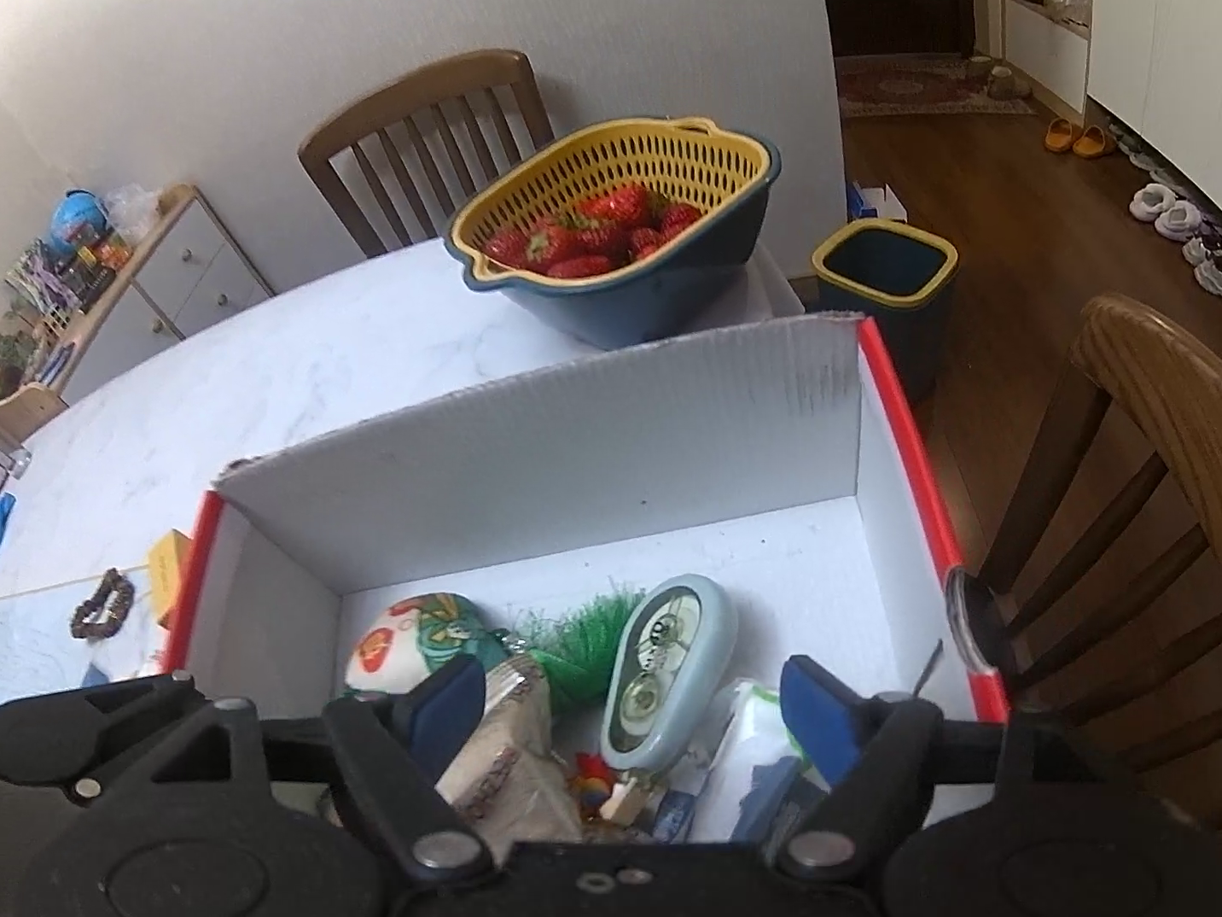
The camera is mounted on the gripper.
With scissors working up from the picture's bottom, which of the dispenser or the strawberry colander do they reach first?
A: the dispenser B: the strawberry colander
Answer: A
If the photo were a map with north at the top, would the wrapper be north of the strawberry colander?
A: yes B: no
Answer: B
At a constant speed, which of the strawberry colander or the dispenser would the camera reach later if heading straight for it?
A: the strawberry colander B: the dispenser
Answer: A
